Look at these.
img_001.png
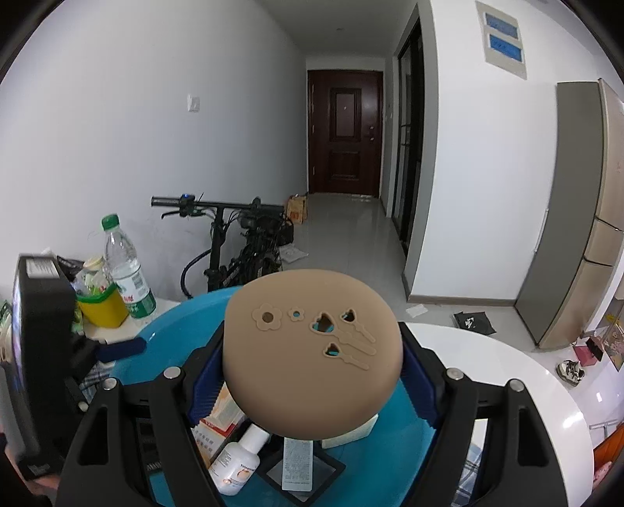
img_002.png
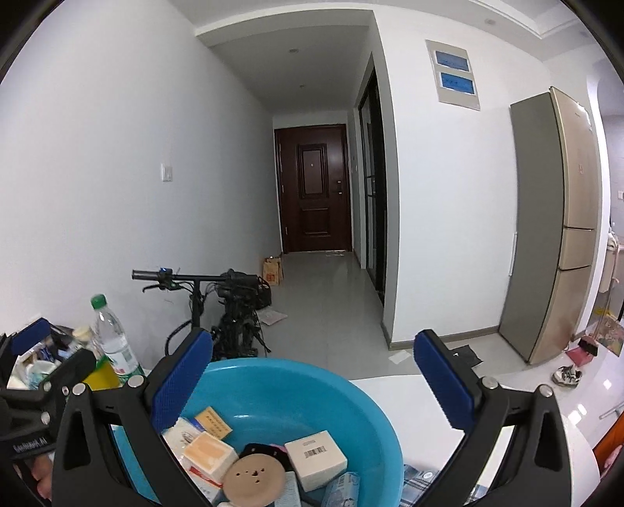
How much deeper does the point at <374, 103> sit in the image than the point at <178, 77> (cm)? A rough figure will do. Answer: 92 centimetres
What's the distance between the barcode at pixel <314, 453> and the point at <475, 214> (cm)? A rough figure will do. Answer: 155 centimetres
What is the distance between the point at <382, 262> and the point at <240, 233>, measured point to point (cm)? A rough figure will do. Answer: 147 centimetres
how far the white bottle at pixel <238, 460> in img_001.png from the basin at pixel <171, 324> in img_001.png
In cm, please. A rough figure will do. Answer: 19 centimetres
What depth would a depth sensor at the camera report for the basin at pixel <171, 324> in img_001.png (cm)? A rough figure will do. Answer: 27 centimetres
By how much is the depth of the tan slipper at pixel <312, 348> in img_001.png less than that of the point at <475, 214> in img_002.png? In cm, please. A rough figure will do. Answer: 115 centimetres
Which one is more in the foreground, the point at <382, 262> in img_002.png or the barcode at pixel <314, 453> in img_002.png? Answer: the barcode at pixel <314, 453> in img_002.png
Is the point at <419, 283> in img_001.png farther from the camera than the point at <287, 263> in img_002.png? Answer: no
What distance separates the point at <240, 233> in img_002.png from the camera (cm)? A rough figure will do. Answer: 226 centimetres
